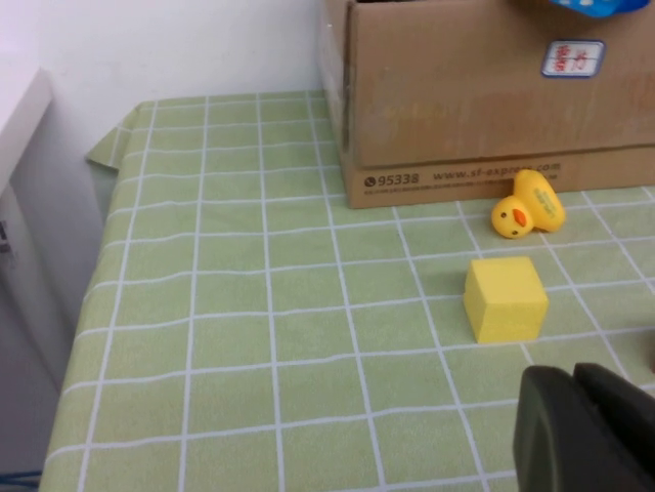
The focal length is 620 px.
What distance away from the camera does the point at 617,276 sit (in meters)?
0.416

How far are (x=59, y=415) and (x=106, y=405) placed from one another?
25 mm

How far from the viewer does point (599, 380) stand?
0.102 m

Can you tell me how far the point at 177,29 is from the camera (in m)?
0.589

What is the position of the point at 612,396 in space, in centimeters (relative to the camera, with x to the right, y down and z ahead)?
(4.5, 2.2, 9.6)

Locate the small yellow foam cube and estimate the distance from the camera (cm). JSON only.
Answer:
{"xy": [504, 297], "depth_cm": 35.1}

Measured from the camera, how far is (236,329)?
38.2 cm

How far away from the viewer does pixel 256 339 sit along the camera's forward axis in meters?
0.376

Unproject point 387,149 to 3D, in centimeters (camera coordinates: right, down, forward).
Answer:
(4.4, -7.4, 43.2)

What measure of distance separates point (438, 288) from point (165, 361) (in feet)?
0.587

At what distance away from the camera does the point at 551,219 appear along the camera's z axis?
0.427m

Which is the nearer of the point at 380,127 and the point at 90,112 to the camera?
the point at 380,127

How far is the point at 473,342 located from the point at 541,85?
18.0cm

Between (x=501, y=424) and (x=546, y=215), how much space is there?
6.40 inches

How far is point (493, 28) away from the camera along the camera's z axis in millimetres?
384

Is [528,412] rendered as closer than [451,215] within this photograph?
Yes

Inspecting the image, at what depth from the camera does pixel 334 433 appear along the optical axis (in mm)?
326

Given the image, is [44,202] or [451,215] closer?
[451,215]
